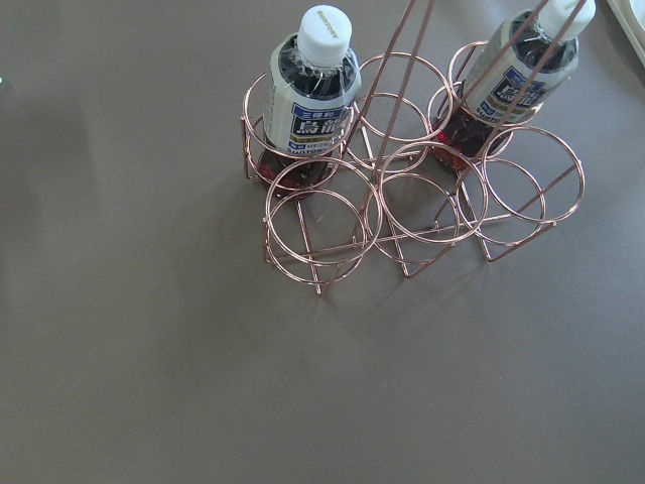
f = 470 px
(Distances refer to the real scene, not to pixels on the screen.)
Measured point to point, point [297, 261] and point [223, 150] are 13.8 centimeters apart.
Measured point to point, point [600, 266] and point [154, 288] are 44.5 centimeters apart.
Measured point to point, point [457, 47] and point [597, 185] are 22.4 centimeters apart.
Looking at point [154, 288] and point [457, 47], what sits nearer the lens is point [154, 288].
Along the camera's viewing axis, point [600, 266] is 48.6 centimeters out.
The range from the camera to point [597, 185] is 51.8 centimeters.
The camera is separated from point [297, 261] by 44.9 centimeters.
